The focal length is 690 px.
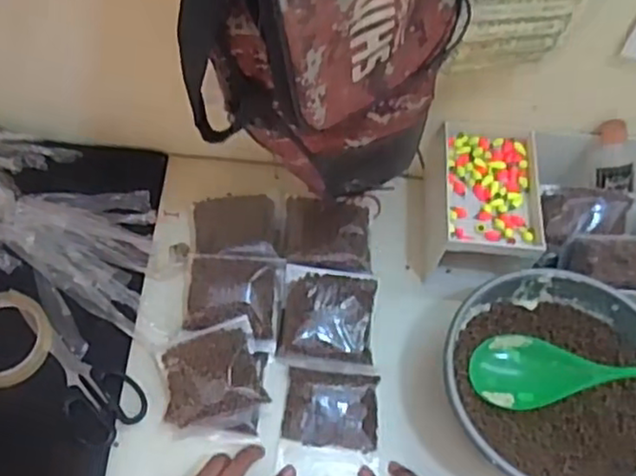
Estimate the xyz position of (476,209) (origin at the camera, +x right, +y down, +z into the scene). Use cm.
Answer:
(15.1, -2.7, 70.4)

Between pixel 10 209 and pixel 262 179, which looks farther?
pixel 262 179

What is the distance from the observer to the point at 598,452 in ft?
2.059

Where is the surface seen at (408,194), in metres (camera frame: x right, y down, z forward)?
(0.099, -0.049, 0.802)

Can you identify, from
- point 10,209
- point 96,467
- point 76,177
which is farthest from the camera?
point 76,177

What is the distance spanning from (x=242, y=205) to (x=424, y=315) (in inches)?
8.76

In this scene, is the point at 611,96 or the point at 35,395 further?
the point at 611,96

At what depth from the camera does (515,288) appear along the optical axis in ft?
2.178

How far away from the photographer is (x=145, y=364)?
2.214 ft

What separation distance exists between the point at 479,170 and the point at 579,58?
134mm

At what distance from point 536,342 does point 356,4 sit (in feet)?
1.230

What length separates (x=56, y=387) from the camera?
2.095ft

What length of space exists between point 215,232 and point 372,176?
17.8 centimetres

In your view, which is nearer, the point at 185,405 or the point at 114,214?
the point at 185,405

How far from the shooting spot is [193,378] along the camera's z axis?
0.641m

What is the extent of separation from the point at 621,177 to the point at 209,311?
0.436 metres

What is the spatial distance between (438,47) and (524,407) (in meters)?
0.331

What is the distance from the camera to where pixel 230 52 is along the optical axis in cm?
45.2

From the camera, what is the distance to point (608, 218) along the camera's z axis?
0.743m

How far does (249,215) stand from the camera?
73.3 cm

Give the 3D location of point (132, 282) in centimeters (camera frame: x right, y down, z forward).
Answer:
(-19.8, 4.8, 70.9)

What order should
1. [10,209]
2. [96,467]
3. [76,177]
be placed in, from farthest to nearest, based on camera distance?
[76,177] > [10,209] > [96,467]

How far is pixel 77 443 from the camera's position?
0.619 meters
